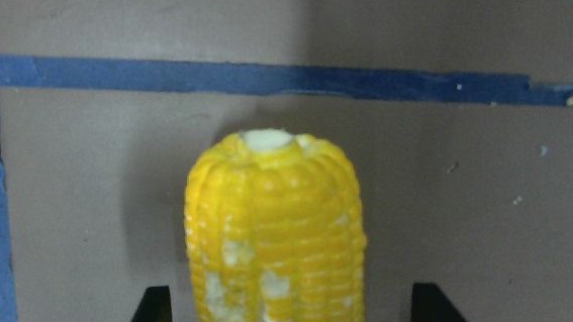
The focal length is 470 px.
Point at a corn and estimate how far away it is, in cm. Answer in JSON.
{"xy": [277, 239], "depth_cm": 11.2}
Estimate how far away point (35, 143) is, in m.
0.15
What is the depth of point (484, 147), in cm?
15.6
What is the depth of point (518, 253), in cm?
16.7
